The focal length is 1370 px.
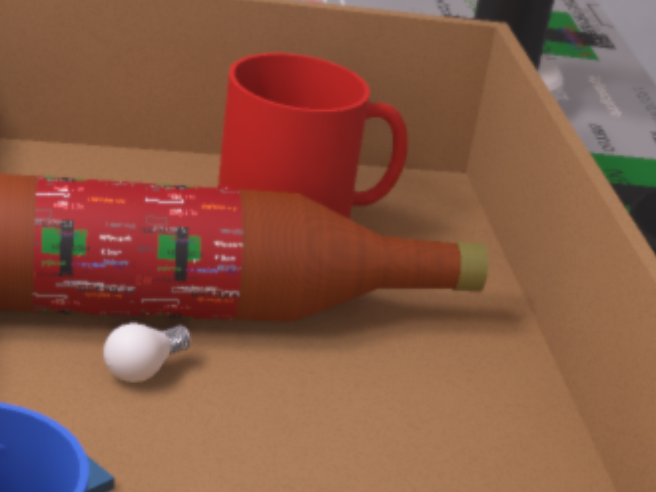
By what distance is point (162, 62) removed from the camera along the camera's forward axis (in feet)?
3.188

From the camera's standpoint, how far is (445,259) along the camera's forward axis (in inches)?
32.41

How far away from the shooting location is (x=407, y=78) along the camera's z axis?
1.001 metres

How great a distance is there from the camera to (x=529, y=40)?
1132 mm

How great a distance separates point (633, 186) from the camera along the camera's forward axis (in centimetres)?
107.8

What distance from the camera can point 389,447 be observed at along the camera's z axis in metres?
0.734

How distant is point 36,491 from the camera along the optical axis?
55.1 cm
